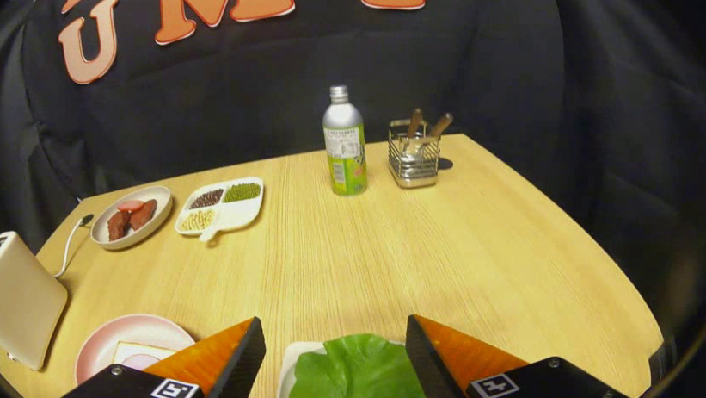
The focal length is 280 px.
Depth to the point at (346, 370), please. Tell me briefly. Its depth is about 188mm.
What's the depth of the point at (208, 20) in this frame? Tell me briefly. It's about 472mm away.
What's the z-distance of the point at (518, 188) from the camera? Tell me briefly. 423mm, roughly.
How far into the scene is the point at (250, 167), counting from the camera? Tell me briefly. About 606mm from the camera.
